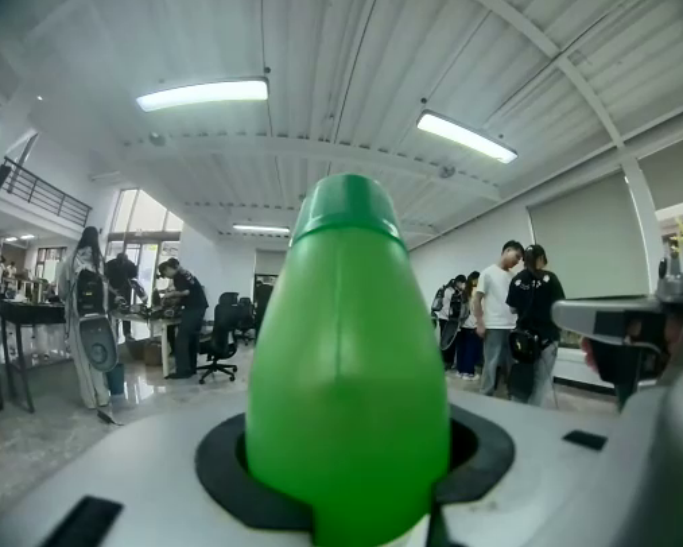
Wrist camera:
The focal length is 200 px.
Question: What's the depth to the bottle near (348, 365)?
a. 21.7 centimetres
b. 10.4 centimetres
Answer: b.

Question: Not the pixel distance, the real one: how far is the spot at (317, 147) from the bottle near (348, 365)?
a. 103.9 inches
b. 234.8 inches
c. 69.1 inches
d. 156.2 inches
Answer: a.

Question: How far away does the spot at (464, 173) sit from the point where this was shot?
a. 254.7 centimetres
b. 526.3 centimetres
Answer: a.

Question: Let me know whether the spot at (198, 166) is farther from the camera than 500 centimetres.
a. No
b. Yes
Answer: a.

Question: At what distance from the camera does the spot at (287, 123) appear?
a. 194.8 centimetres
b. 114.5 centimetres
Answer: a.

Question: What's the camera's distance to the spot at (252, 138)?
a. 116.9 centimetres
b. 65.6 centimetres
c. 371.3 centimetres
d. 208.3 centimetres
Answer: d.

